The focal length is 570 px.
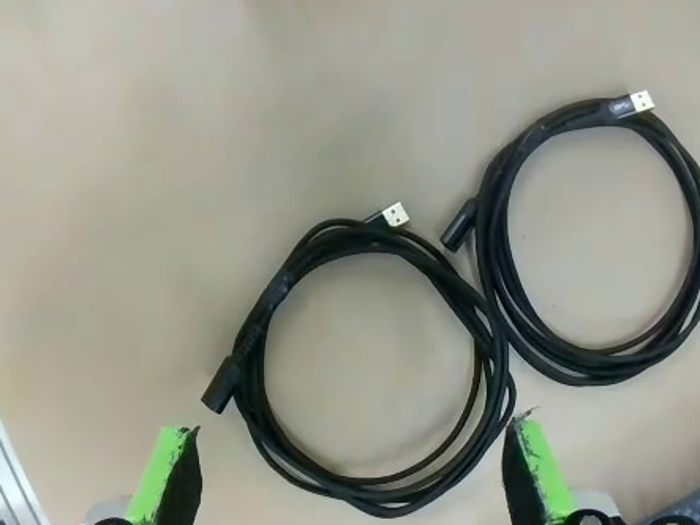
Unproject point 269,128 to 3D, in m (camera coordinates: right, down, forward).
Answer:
(-0.049, -0.082, 0.342)

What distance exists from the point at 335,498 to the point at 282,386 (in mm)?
80

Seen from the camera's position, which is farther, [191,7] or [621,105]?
[191,7]

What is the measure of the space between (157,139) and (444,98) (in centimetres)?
18.3

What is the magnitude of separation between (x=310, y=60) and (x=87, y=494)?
32.9cm

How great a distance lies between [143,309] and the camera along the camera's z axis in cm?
34.6

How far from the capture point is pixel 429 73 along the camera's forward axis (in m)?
0.337

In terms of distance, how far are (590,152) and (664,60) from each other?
91mm

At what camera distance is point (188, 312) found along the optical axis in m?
0.344

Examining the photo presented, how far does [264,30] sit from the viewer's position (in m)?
0.343

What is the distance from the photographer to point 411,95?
337 millimetres

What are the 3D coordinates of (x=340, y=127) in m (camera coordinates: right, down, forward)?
(-0.006, -0.082, 0.340)

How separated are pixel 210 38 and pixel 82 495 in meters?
0.325

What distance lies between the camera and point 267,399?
341 mm

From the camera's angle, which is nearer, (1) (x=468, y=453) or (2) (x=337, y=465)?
(1) (x=468, y=453)

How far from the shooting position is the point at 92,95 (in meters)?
0.349

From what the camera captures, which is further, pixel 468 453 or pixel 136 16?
pixel 136 16

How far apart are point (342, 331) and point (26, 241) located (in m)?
0.227

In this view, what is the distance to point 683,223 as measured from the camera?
32.7 cm

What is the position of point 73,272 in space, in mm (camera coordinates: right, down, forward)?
(-184, 6, 349)

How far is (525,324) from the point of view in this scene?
1.062 ft
